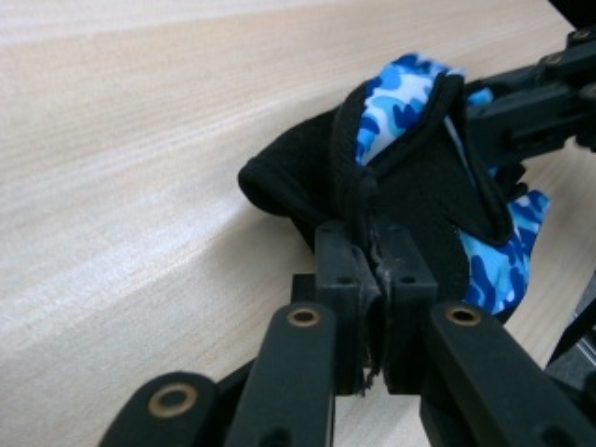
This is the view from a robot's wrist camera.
Pixel (298, 77) — depth?
Answer: Maybe 17.3cm.
What's the camera depth reading for pixel (2, 103)?
Answer: About 11.7cm.
What depth does the camera see pixel (410, 196) at?
Answer: It's roughly 10.2cm from the lens.
